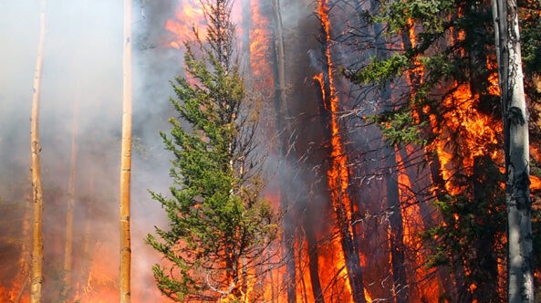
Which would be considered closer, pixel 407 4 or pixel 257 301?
pixel 407 4

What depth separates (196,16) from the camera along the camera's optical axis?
2753 centimetres

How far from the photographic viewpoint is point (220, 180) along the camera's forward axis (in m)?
13.4

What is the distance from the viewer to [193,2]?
27.8 meters

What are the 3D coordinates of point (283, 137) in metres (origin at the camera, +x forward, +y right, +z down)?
(19.10, 0.42, -0.47)

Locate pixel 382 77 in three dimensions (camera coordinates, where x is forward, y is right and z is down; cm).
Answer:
(1006, 196, -130)

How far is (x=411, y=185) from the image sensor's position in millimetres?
17299

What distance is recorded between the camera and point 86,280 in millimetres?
22115

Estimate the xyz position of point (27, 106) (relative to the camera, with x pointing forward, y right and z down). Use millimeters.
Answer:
(25251, -10699, -1995)

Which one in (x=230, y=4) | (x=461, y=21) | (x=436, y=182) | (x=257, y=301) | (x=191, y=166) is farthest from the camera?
(x=230, y=4)

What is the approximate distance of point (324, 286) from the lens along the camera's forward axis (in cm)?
2003

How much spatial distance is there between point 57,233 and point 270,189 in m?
9.01

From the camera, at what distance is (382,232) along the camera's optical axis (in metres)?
19.7

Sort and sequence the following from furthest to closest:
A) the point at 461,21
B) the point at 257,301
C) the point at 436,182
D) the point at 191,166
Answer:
the point at 257,301 → the point at 191,166 → the point at 436,182 → the point at 461,21

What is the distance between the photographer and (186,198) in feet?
44.5

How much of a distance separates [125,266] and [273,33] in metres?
12.2

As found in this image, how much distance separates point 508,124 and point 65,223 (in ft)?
64.4

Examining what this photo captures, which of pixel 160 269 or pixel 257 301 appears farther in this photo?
pixel 257 301

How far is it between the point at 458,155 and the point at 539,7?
116 inches

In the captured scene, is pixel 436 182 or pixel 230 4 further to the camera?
pixel 230 4

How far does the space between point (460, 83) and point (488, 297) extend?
3.70 m

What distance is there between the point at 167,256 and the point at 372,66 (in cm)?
659

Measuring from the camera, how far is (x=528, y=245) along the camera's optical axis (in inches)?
307
